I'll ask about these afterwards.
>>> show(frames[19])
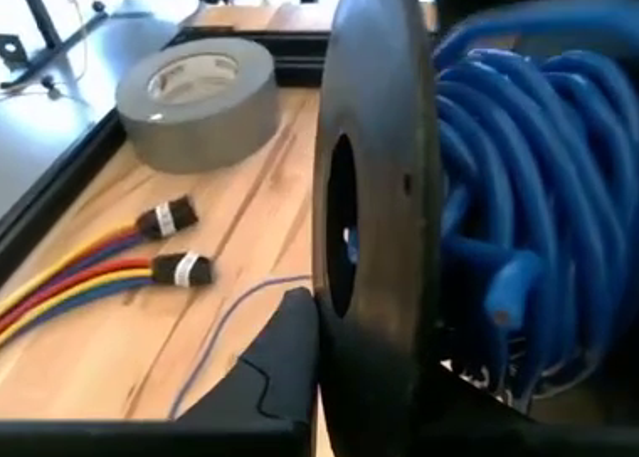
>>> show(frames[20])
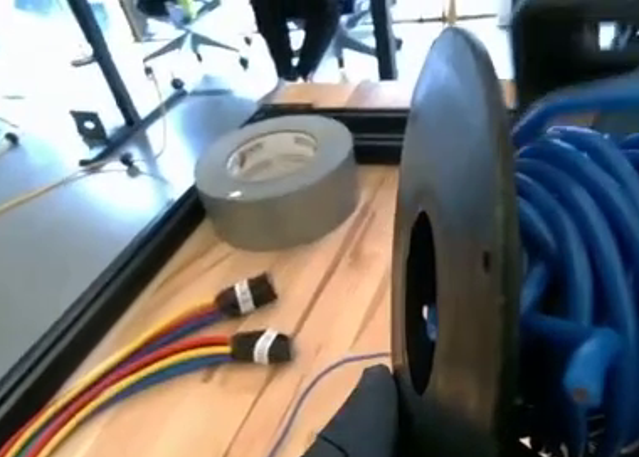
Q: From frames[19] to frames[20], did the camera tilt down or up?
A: up
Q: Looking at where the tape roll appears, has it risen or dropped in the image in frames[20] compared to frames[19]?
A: dropped
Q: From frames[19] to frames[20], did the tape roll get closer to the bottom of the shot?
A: yes
